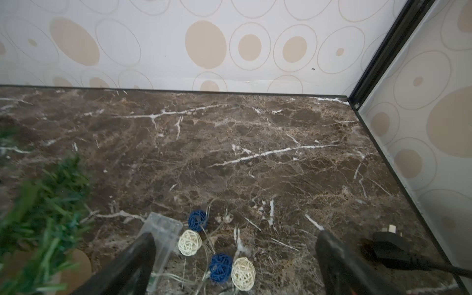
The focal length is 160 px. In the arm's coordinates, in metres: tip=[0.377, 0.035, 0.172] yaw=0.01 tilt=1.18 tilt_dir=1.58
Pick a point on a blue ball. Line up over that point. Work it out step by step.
Blue ball: pixel (222, 260)
Where the gripper would land: (234, 273)
Error right in the image ≈ -0.017 m
Error up in the image ≈ 0.011 m
Image right, in the arm's axes = (cos(yaw), sin(yaw)) = (cos(0.01), sin(0.01)) = (1.000, 0.010)
Image up, in the arm's axes = (-sin(yaw), cos(yaw)) = (-0.010, 1.000)
Move = error right × image right + error up × image up = -0.017 × (1.000, 0.010) + 0.011 × (-0.010, 1.000) = (-0.017, 0.011) m
Goal = tip + move = (0.377, 0.035) + (-0.017, 0.011) = (0.360, 0.046) m
Length of the move = √((-0.017)² + 0.011²) = 0.02025 m
Already lined up (within 0.02 m)? 0.02025 ≥ 0.02, so no
